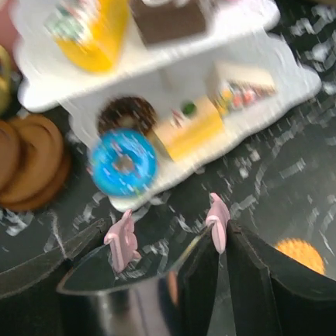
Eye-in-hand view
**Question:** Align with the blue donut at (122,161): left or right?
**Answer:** left

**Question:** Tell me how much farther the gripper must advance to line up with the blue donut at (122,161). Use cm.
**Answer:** 14.8

